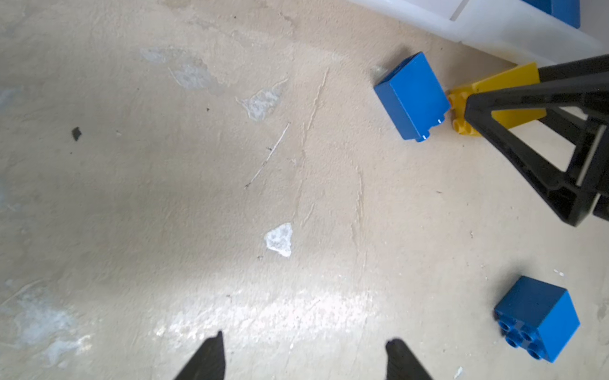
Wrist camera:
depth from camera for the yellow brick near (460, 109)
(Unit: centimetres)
Around 19.8 centimetres.
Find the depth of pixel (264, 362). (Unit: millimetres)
Around 176 millimetres.
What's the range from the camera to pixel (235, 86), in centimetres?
Looks like 16.3 centimetres.
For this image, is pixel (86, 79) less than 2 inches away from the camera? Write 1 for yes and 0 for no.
0
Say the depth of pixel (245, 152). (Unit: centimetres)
Close to 16.7 centimetres.
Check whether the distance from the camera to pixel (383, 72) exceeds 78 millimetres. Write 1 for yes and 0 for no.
1
